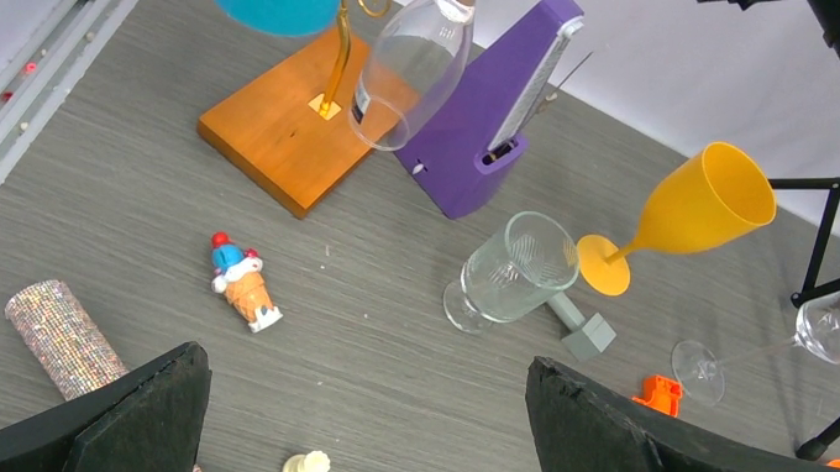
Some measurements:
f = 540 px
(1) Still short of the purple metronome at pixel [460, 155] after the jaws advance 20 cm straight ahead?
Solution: Yes.
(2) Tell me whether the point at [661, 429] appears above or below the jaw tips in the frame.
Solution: Below.
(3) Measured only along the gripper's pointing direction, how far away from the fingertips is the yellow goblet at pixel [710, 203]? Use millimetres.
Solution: Roughly 258 mm.
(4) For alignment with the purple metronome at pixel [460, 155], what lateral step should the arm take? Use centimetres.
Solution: 7.7 cm right.
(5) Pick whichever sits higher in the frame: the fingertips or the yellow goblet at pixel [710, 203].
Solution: The yellow goblet at pixel [710, 203].
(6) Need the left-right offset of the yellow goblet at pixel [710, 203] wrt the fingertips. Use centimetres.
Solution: 27.6 cm right.
